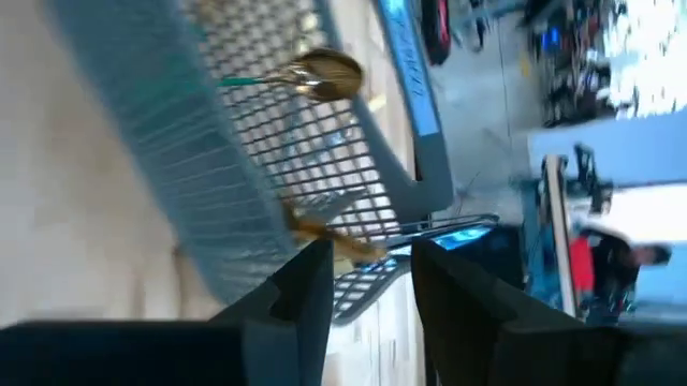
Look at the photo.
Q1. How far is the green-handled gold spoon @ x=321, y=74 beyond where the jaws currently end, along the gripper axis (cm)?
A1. To be level with the green-handled gold spoon @ x=321, y=74, the gripper must still advance 15.4 centimeters.

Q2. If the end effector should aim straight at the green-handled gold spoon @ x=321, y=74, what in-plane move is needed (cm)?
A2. Aiming the tool tip at the green-handled gold spoon @ x=321, y=74 without moving forward requires 2.5 centimeters to the left and 4.7 centimeters up.

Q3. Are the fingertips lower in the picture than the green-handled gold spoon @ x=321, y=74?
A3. Yes.

